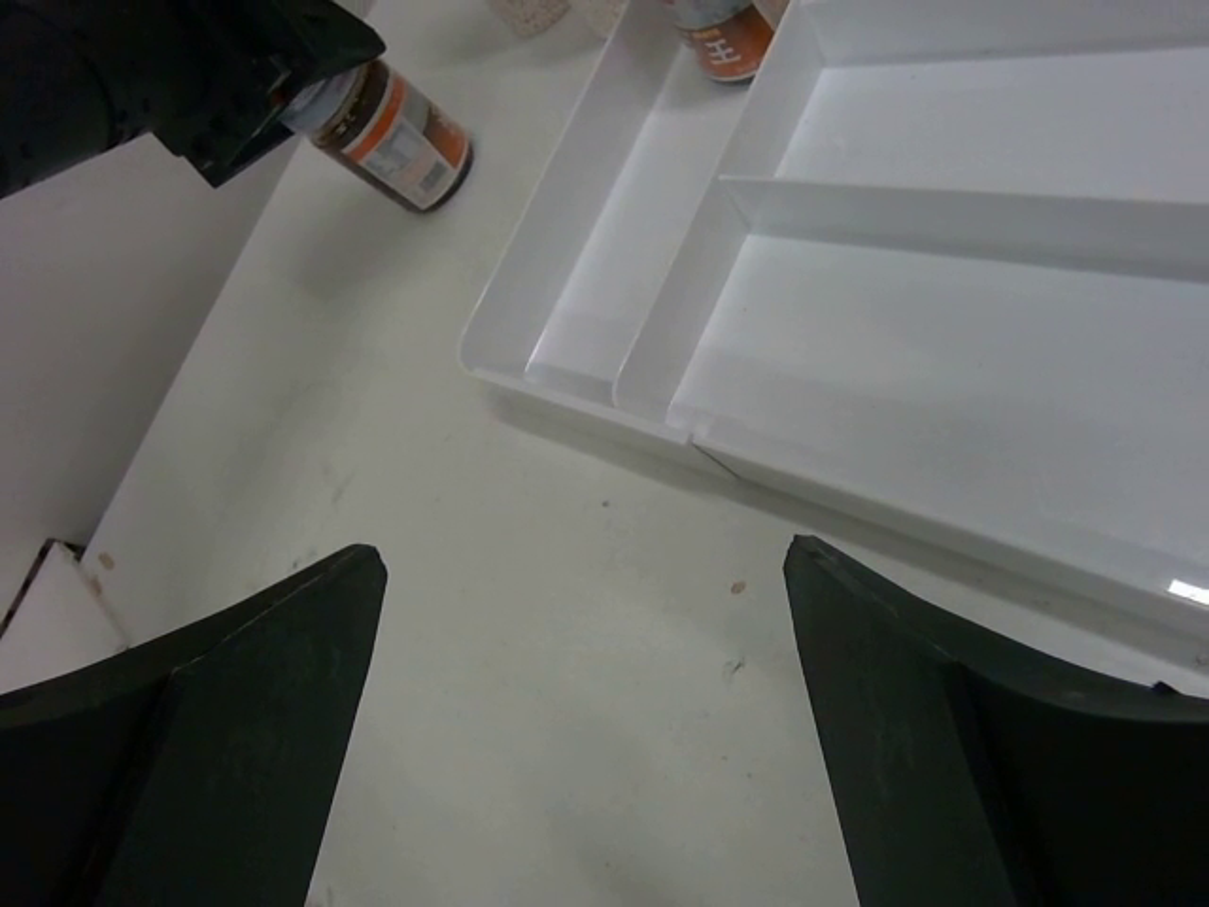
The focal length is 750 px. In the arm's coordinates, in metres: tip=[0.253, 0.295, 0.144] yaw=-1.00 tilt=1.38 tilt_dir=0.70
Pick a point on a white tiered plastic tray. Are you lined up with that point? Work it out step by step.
White tiered plastic tray: at (896, 278)
Going straight down, the gripper lands at: (806, 660)
Offset right in the image ≈ 0.054 m
Offset up in the image ≈ 0.126 m
Image right, in the arm's axes = (cos(yaw), sin(yaw)) = (cos(-1.00), sin(-1.00)) = (0.540, -0.841)
Image up, in the arm's axes = (-sin(yaw), cos(yaw)) = (0.841, 0.540)
Move = offset right × image right + offset up × image up = 0.054 × (0.540, -0.841) + 0.126 × (0.841, 0.540) = (0.135, 0.023) m
Target = tip + move = (0.253, 0.295) + (0.135, 0.023) = (0.388, 0.318) m
Length of the move = √(0.135² + 0.023²) = 0.137 m
Lined up (within 0.02 m)? 0.137 ≥ 0.02, so no
